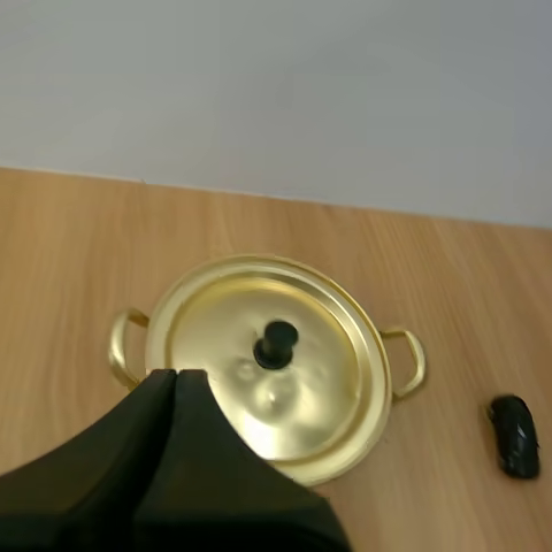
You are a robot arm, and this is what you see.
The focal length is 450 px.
Would a 8 cm slot accommodate the car located at (515, 435) widthwise? (yes/no) -> Yes
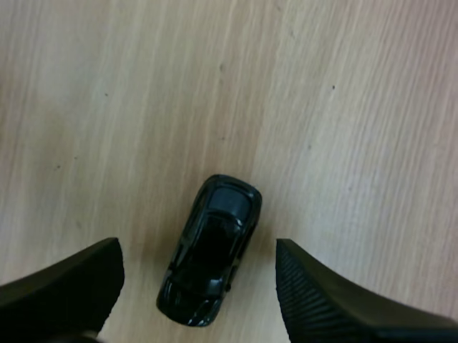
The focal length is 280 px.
Would a 1 cm slot accommodate the small black car located at (211, 261) widthwise? (yes/no) -> No
